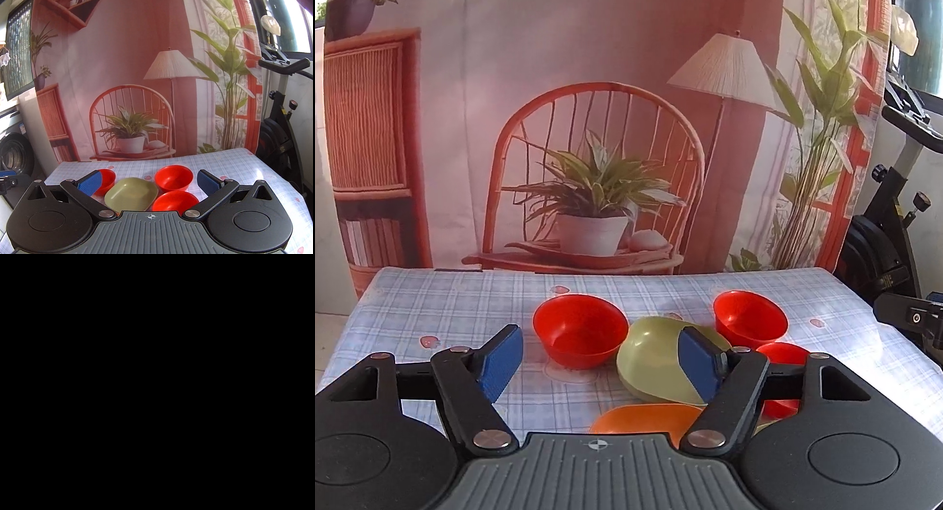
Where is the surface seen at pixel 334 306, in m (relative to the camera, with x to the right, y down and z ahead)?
(-1.083, 0.203, 1.014)

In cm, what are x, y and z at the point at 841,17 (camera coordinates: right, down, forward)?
(49.7, -52.6, 58.6)

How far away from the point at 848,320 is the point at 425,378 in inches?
28.24

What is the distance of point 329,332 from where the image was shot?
952 mm

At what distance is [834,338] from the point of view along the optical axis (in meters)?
0.55

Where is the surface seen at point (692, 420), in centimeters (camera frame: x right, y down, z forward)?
(7.1, 17.9, 36.4)

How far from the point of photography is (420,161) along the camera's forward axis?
0.55 m

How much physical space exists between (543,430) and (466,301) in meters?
0.25

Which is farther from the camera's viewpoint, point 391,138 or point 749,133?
point 749,133

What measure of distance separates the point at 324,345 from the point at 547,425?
1101mm

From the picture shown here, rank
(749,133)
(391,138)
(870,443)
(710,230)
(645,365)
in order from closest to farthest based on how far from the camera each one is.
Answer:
(870,443)
(645,365)
(391,138)
(749,133)
(710,230)

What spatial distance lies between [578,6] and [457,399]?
608mm

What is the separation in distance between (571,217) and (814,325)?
19.45 inches

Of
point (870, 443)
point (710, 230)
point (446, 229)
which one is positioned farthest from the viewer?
point (710, 230)

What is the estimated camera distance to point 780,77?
2.083ft

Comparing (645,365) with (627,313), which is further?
(627,313)

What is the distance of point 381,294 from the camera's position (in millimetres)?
478

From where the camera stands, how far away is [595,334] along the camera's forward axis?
478mm

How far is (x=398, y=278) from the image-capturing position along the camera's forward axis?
0.53m

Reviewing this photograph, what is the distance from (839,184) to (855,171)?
2.57 inches

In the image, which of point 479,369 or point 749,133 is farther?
point 749,133

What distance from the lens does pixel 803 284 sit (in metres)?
0.71

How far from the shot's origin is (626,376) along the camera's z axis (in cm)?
42.4
